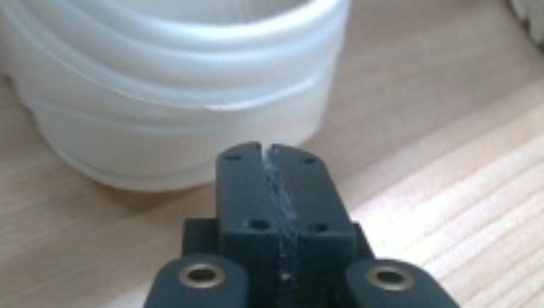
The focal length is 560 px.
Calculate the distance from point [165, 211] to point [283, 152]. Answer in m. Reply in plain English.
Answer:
As the crow flies, point [165, 211] to point [283, 152] is 0.063 meters.
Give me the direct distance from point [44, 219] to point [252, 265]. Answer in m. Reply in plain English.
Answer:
Measured point to point, point [44, 219] and point [252, 265] are 0.096 meters apart.
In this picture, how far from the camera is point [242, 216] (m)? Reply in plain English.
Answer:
The camera is separated from point [242, 216] by 0.086 meters.
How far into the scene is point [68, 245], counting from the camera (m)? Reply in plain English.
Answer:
In this image, the depth of point [68, 245] is roughly 0.151 meters.
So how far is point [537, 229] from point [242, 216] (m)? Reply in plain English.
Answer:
The direct distance between point [537, 229] and point [242, 216] works out to 0.140 meters.
